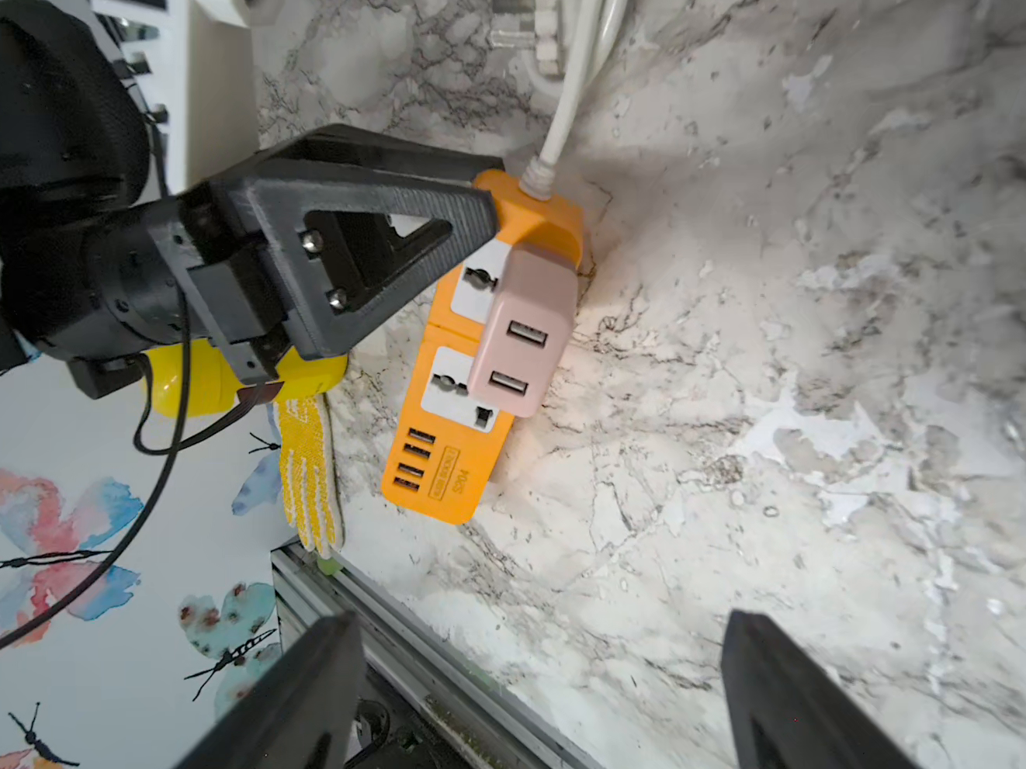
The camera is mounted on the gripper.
Operator: Roughly how long would you say the pink USB charger is? Answer in a sentence.
Robot: I make the pink USB charger about 0.052 meters.
Operator: If I'm looking through this camera, how far away is the pink USB charger? Tell me briefly.
Robot: Roughly 0.160 meters from the viewpoint.
Operator: What's the minimum gripper opening that fits around the pink USB charger? Tell me briefly.
Robot: Best guess: 0.025 meters.
